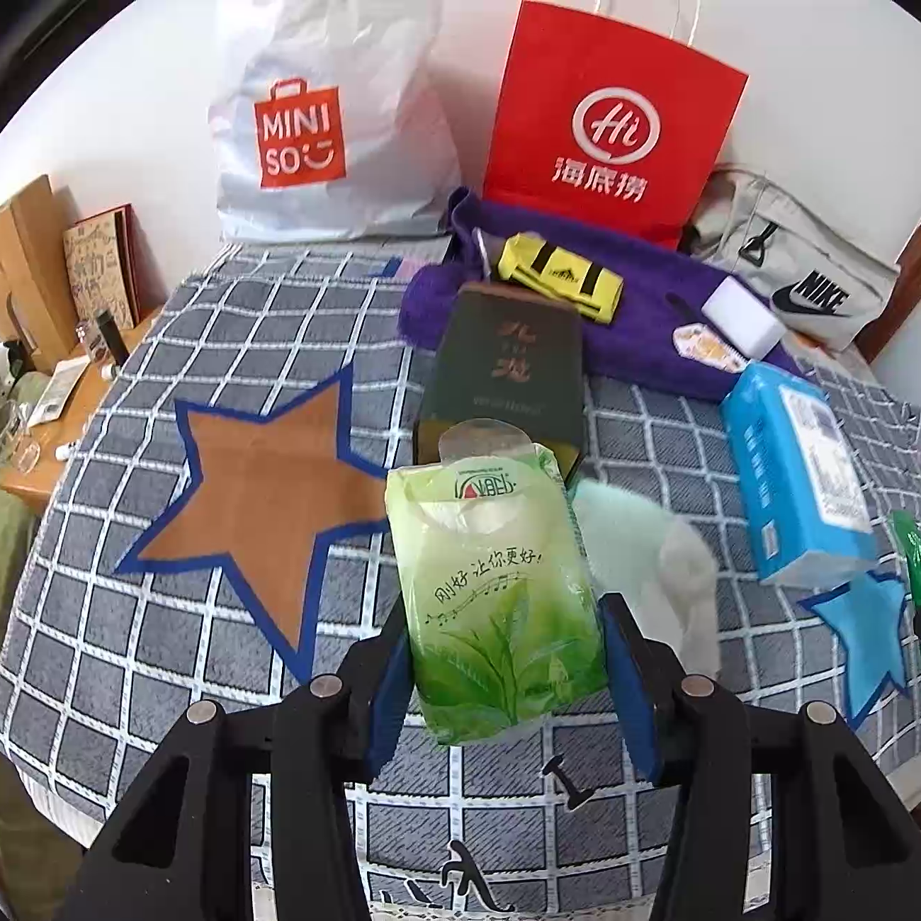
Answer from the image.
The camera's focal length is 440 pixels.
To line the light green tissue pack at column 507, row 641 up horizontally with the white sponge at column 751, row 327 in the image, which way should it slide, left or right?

right

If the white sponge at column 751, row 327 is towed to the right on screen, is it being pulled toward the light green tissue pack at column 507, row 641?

no

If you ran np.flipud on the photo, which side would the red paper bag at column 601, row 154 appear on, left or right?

right

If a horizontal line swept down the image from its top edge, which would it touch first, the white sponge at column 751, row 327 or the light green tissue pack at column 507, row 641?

the white sponge

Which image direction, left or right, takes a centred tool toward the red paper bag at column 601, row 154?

right

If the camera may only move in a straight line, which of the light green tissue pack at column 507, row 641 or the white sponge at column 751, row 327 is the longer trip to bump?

the white sponge

